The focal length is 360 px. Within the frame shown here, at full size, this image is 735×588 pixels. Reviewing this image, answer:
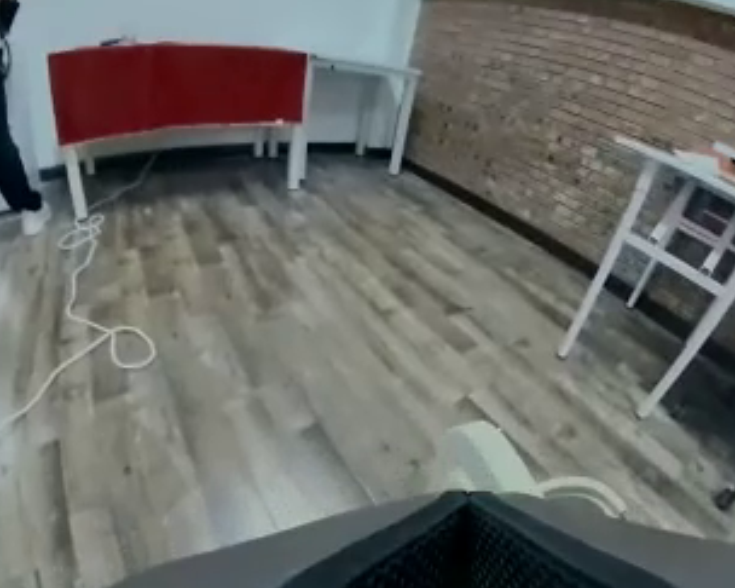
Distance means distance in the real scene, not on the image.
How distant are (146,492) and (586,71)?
234.4 cm

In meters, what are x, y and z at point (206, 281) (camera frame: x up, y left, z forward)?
(0.046, 0.580, 1.324)

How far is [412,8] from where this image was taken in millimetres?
2394

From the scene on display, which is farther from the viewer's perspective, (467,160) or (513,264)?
(467,160)

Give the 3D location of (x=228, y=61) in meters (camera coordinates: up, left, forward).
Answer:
(1.065, 0.684, 1.578)

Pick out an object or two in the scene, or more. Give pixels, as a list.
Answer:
- lid (489, 458)

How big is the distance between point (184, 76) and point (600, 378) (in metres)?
2.130

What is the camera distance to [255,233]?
65.35 inches

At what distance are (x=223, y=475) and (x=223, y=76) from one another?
5.483 ft

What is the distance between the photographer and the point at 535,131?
6.040ft

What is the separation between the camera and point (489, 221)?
2.176m

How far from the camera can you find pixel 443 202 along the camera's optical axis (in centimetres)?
234.4

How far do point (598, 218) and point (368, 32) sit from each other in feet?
6.992

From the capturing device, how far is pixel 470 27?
2.059 metres

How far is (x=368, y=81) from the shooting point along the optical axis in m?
2.710

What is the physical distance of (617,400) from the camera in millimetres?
992

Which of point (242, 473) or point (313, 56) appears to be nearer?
point (242, 473)

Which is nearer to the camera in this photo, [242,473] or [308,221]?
[242,473]
